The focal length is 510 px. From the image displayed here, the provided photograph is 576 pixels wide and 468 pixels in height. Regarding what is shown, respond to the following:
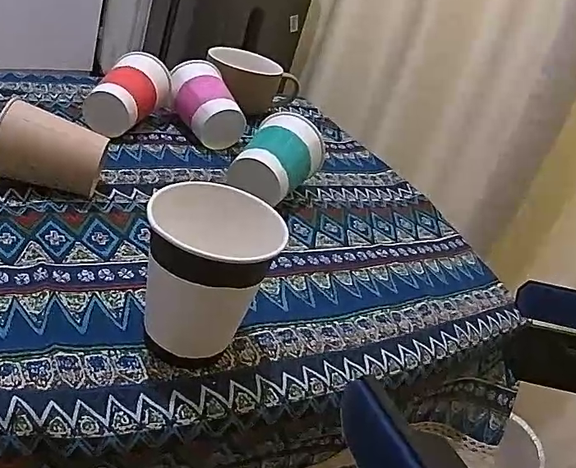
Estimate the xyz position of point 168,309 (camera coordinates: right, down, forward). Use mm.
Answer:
(-62, 40, 259)

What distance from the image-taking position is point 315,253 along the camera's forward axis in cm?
43.6

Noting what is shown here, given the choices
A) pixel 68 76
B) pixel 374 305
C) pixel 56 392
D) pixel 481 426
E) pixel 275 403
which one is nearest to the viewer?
pixel 56 392

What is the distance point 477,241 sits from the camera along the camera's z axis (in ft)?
3.231

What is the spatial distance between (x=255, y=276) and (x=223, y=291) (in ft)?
0.058

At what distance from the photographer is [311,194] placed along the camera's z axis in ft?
1.716

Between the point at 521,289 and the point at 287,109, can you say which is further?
the point at 287,109

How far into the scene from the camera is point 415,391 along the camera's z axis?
0.385 meters

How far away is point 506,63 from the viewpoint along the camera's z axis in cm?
90.3

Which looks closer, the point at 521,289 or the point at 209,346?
the point at 521,289

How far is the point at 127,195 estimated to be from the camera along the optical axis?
40.9 cm

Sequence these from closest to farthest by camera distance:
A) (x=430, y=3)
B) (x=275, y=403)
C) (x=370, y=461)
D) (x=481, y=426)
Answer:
(x=370, y=461), (x=275, y=403), (x=481, y=426), (x=430, y=3)

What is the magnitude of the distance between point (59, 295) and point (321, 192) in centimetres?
31.1

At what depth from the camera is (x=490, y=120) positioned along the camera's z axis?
95.5 cm

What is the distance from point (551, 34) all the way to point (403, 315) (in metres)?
0.694

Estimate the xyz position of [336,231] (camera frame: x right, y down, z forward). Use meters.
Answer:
(0.046, -0.002, 0.479)

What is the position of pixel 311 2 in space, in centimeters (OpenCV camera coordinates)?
(9.6, -65.1, 134.7)

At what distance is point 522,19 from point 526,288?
82.9 cm

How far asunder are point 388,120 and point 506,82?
0.357 meters

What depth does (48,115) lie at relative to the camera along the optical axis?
0.356 meters

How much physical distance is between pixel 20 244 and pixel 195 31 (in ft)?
3.408

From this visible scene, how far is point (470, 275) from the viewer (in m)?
0.505

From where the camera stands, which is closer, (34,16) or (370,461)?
(370,461)
